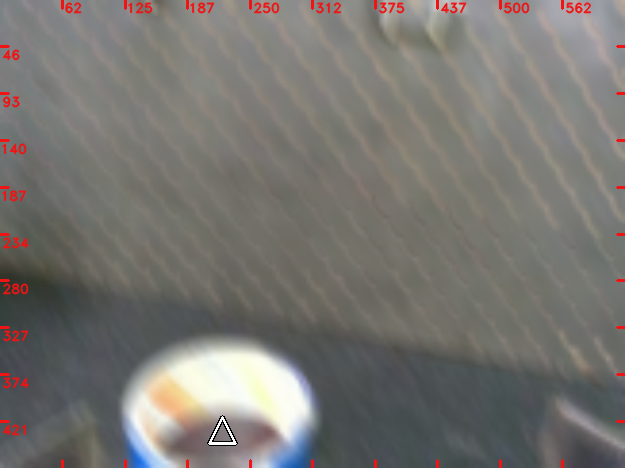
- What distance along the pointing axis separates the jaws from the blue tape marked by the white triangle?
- Still 128 millimeters.
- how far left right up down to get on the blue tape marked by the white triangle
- 61 millimeters to the left and 144 millimeters down.
